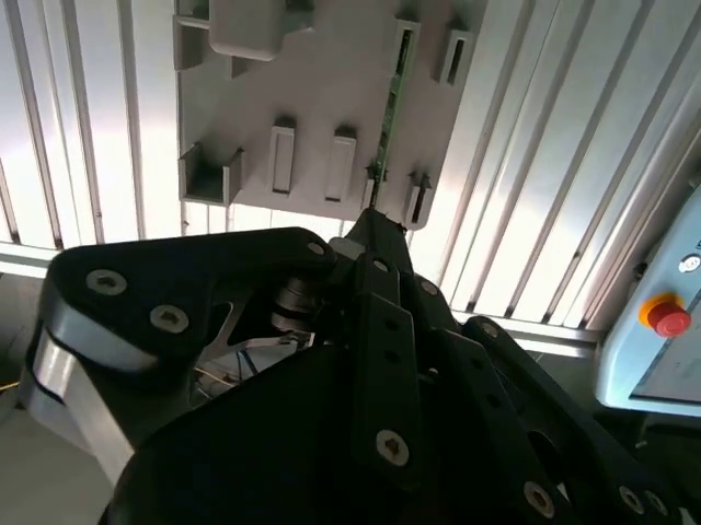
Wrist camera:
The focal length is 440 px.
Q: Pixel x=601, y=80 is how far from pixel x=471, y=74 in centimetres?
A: 9.7 centimeters
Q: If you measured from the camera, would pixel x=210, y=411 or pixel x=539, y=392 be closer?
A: pixel x=210, y=411
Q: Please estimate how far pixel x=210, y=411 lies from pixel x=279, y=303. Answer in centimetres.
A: 4.8 centimeters
